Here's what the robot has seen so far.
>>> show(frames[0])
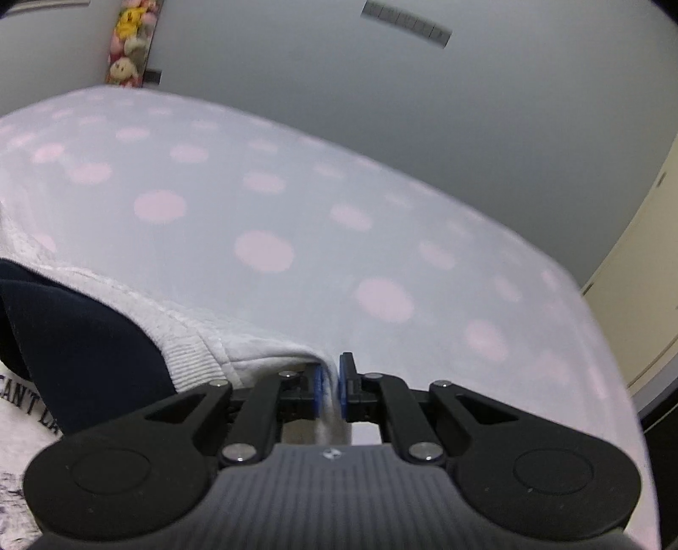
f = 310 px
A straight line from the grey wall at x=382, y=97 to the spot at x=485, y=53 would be 0.619 meters long.
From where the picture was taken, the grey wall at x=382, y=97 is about 1.357 meters away.
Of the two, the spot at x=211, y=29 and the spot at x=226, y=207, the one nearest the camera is the spot at x=226, y=207.
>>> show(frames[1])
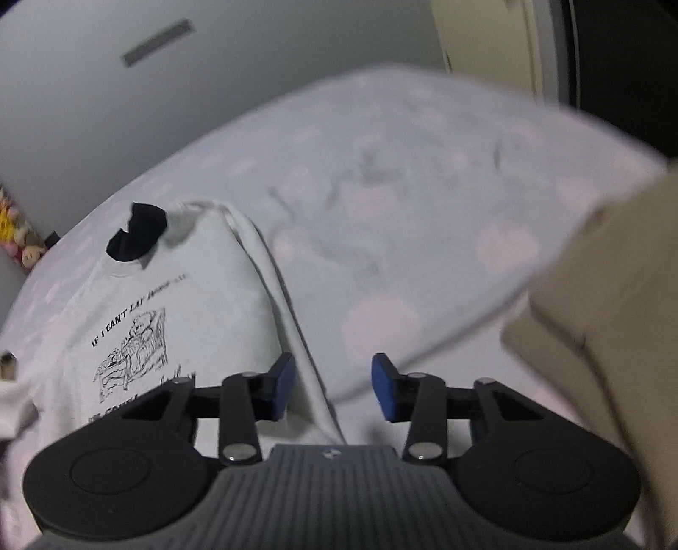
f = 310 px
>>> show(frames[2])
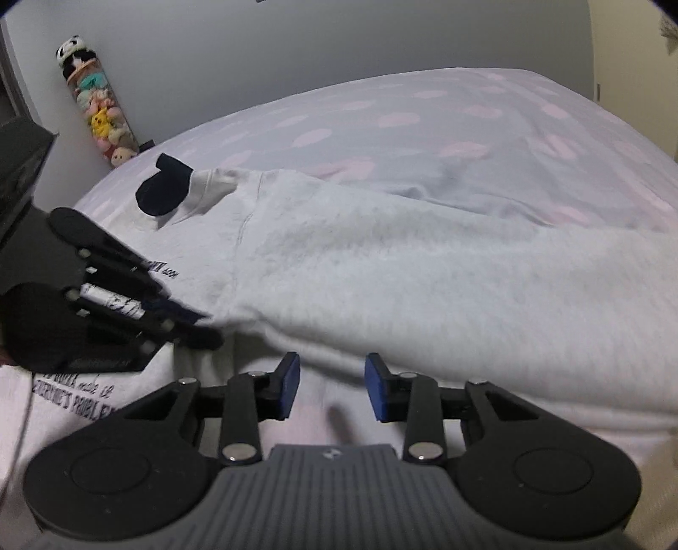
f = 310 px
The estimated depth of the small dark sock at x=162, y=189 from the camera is 0.395 meters.
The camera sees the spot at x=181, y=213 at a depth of 0.388 meters.
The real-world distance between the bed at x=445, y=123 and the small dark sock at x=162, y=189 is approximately 0.416 meters.
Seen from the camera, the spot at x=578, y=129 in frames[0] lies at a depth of 1.193 meters.
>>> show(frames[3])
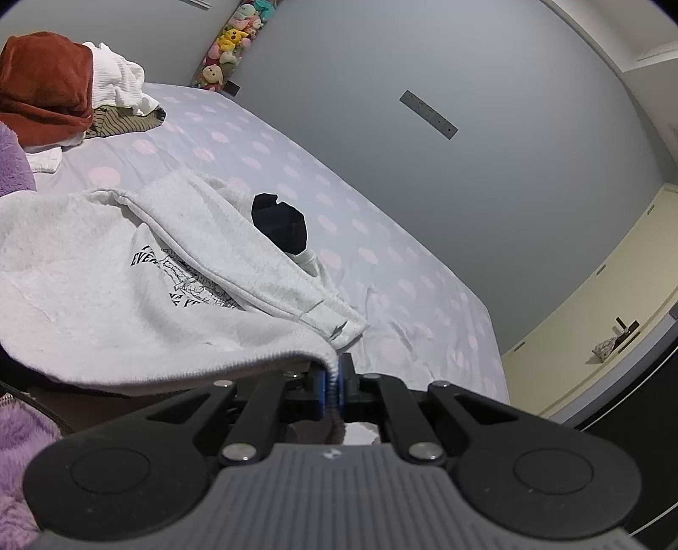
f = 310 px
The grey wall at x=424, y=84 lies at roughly 1.805 meters from the camera.
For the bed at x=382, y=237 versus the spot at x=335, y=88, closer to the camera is the bed at x=382, y=237.
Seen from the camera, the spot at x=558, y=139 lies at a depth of 1.660 meters.
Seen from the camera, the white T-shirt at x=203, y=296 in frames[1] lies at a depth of 0.328 meters.
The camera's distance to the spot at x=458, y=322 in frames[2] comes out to 0.164 meters.
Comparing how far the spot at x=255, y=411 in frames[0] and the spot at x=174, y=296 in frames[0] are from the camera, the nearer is the spot at x=255, y=411 in frames[0].
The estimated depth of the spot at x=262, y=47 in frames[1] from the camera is 1.436 meters.
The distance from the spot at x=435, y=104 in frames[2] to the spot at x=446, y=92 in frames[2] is 0.099 meters.
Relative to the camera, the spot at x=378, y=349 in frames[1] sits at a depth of 0.225 meters.
